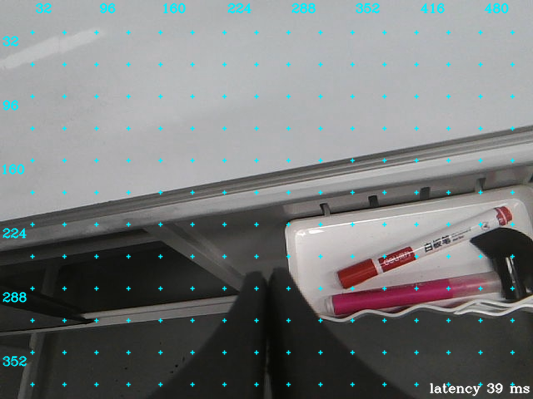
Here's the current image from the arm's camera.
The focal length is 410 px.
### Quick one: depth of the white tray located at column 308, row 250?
35.8 centimeters.

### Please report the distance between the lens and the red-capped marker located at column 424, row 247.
33.3 centimeters.

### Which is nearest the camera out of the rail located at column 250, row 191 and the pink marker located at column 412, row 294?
The rail.

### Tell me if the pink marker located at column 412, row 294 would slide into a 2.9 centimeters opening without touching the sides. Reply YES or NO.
YES.

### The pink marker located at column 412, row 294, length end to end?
12.9 centimeters.

